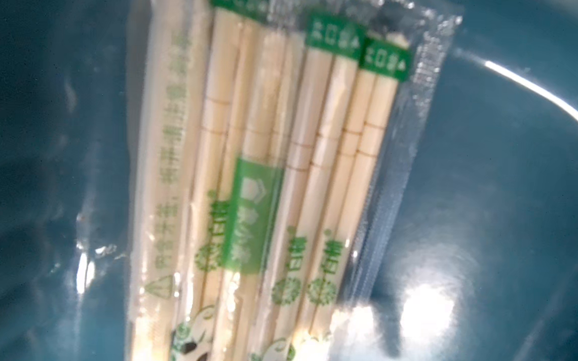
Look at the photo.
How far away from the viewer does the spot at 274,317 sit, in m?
0.094
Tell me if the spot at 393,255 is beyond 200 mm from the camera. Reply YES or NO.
NO
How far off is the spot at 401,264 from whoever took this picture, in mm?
93
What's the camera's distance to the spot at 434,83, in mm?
75
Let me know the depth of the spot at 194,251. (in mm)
91
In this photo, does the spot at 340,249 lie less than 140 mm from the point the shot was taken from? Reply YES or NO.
YES
